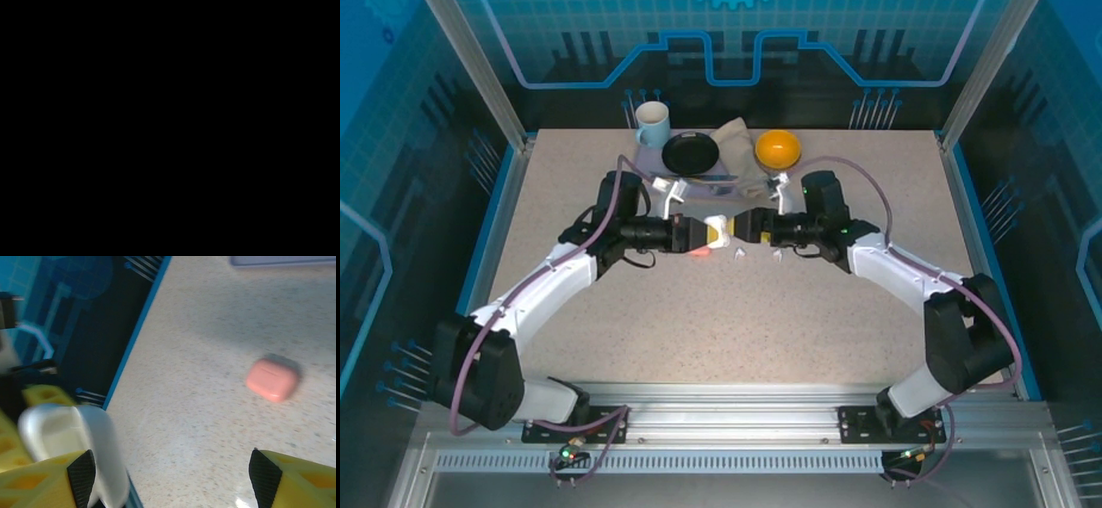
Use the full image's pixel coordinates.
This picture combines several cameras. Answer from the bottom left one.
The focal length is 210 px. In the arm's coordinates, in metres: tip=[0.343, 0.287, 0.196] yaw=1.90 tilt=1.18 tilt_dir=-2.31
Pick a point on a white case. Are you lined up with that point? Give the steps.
White case: pixel (74, 439)
Where the gripper would land if it went straight down: (317, 475)
Error right in the picture ≈ -0.039 m
Error up in the picture ≈ 0.012 m
Picture right, in the arm's axes = (cos(yaw), sin(yaw)) = (cos(1.90), sin(1.90)) = (-0.323, 0.946)
Picture up, in the arm's axes = (-sin(yaw), cos(yaw)) = (-0.946, -0.323)
Move = error right × picture right + error up × picture up = -0.039 × (-0.323, 0.946) + 0.012 × (-0.946, -0.323) = (0.001, -0.041) m
Goal = tip + move = (0.343, 0.287) + (0.001, -0.041) = (0.344, 0.246) m
Distance to move = √(0.001² + (-0.041)²) = 0.041 m
Lined up (within 0.02 m)? 0.041 ≥ 0.02, so no
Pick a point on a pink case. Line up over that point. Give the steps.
Pink case: pixel (273, 379)
Where the gripper would land if it went straight down: (317, 475)
Error right in the picture ≈ -0.008 m
Error up in the picture ≈ 0.103 m
Picture right, in the arm's axes = (cos(yaw), sin(yaw)) = (cos(1.90), sin(1.90)) = (-0.323, 0.946)
Picture up, in the arm's axes = (-sin(yaw), cos(yaw)) = (-0.946, -0.323)
Move = error right × picture right + error up × picture up = -0.008 × (-0.323, 0.946) + 0.103 × (-0.946, -0.323) = (-0.095, -0.041) m
Goal = tip + move = (0.343, 0.287) + (-0.095, -0.041) = (0.248, 0.246) m
Distance to move = √((-0.095)² + (-0.041)²) = 0.103 m
Lined up before moving (within 0.02 m)? 0.103 ≥ 0.02, so no
